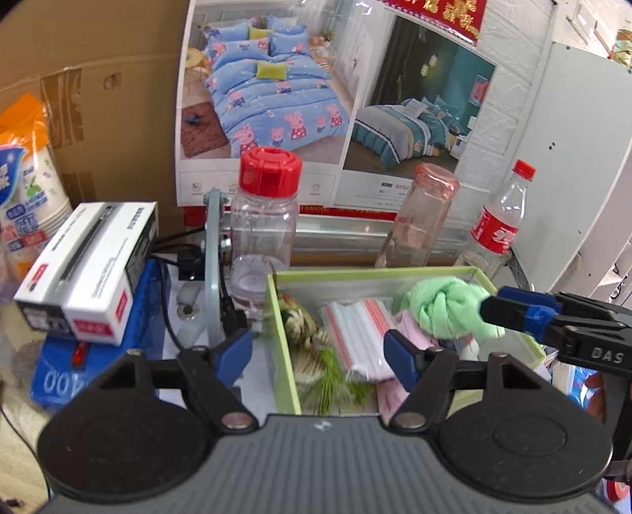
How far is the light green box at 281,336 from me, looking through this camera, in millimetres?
It's about 216 mm away.

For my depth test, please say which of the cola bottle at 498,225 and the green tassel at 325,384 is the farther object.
The cola bottle, by depth.

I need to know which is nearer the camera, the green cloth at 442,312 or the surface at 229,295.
The green cloth at 442,312 is closest.

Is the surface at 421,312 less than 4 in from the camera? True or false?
False.

